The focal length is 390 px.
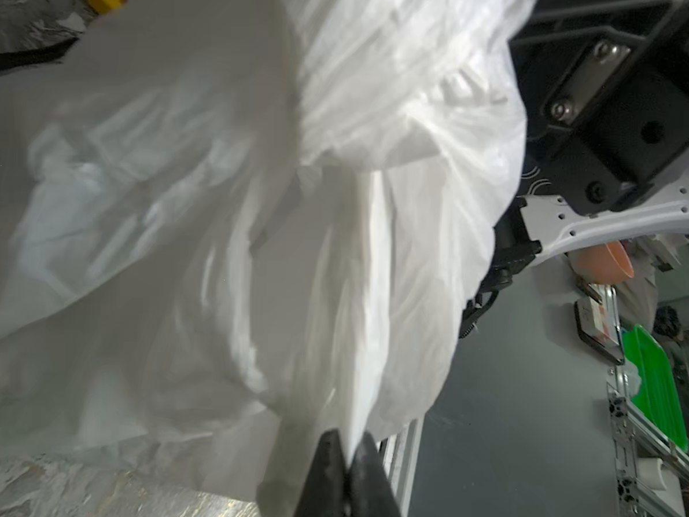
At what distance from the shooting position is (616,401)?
2.279 ft

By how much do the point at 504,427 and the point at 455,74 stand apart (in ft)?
1.76

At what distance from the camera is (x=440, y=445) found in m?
0.44

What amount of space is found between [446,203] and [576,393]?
2.287 ft

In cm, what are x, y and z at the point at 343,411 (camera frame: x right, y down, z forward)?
(0.0, 3.2, 9.0)

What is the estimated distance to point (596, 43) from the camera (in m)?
0.11

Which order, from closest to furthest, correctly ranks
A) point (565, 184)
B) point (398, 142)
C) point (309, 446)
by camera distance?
point (398, 142) → point (309, 446) → point (565, 184)

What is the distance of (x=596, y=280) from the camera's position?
0.76 m

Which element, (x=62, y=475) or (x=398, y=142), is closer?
(x=398, y=142)

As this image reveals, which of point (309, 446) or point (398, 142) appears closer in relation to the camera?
point (398, 142)

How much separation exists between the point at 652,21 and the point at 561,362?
2.111ft

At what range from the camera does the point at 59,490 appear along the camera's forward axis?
0.25 m

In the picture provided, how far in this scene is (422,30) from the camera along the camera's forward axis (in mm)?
60

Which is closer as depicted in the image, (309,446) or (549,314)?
(309,446)

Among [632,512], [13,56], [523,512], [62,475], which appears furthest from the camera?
[632,512]

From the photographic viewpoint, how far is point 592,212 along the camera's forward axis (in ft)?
0.47

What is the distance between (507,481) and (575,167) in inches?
17.95

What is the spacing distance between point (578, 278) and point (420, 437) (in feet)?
1.82

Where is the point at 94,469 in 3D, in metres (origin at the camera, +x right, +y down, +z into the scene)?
(-0.163, 0.128, 0.265)

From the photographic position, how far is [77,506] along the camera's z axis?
0.837ft

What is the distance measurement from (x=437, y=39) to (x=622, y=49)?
0.09 m

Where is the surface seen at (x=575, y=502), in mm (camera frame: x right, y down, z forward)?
(317, 311, 549)

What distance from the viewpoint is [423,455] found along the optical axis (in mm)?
421
